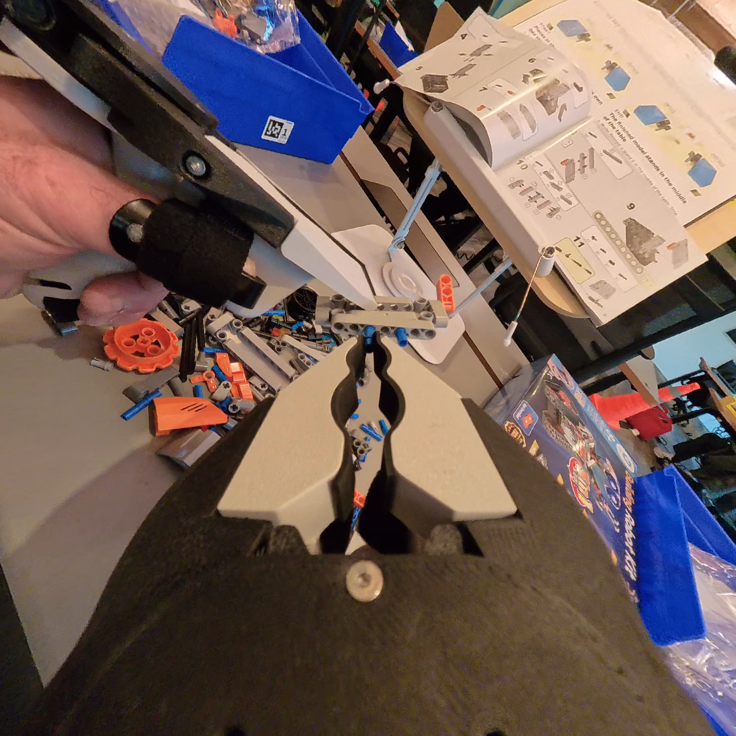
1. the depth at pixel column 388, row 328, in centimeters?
16.4 cm
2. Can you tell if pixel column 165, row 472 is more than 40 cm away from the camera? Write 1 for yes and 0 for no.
0
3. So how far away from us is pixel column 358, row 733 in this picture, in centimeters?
3.6 cm
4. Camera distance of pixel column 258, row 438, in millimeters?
80 mm
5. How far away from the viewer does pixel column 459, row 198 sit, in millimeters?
2201 mm
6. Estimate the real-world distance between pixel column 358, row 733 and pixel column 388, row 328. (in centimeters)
14.3 cm
